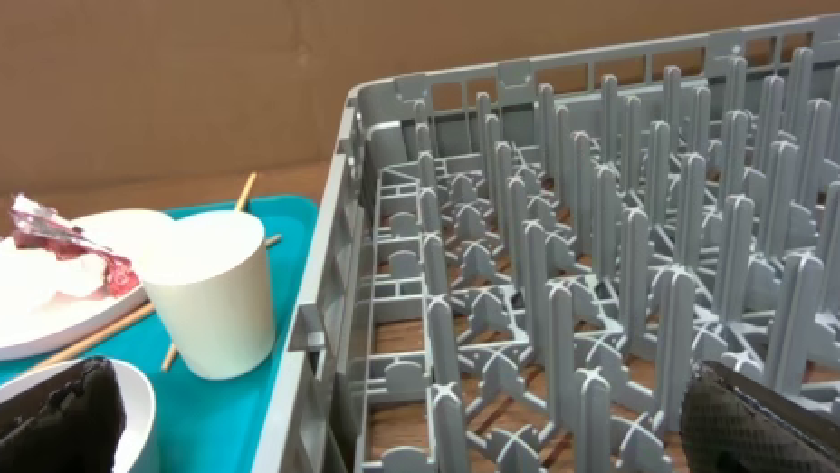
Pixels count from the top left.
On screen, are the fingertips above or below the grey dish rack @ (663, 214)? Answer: Below
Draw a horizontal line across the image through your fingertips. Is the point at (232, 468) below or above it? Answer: Below
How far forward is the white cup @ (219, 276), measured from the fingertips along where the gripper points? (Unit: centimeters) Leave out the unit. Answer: 19.5
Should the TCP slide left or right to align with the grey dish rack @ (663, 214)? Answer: right
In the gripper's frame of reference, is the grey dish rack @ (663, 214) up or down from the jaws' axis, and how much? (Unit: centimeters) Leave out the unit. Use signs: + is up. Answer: -12.6
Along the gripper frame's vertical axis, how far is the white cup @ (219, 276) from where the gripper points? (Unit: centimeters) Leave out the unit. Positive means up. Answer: -11.1
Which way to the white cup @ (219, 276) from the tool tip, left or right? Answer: left
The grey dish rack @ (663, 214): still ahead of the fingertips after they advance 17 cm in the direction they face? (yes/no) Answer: Yes
